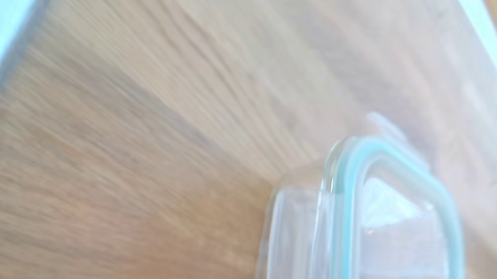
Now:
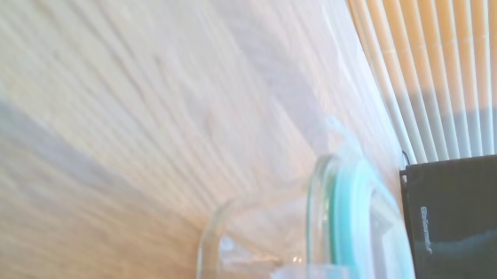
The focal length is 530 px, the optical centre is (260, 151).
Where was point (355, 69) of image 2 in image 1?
[493, 99]
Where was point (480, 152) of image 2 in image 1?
out of view
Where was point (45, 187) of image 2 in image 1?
[165, 136]
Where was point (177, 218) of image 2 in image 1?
[256, 176]
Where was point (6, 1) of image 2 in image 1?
[152, 40]
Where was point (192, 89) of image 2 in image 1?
[277, 96]
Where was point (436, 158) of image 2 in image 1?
out of view
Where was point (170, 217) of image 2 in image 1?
[250, 174]
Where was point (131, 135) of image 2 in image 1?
[224, 119]
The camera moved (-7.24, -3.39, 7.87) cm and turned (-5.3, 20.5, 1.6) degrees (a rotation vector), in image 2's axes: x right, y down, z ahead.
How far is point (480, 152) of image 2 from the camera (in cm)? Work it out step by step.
Match in image 1: out of view, so can't triangulate
Depth ~ 105.9 cm
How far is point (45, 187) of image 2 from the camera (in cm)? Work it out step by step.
Match in image 1: (165, 136)
Lens distortion: small
Corrected for the turn = (165, 136) rotated by (5.3, -20.5, -1.6) degrees = (-57, 86)
Parallax in x = -57 - 45 = -102 px
Pixels from centre = -57 - 260 = -317 px
Depth = (focal length * move right - pixels from centre * move ahead) / parallax = (530 * (-7.24) - (-317) * 7.87) / (-102) = (-3837.2 - (-2494.79)) / (-102) = -1342.41 / (-102) = 13.2 cm
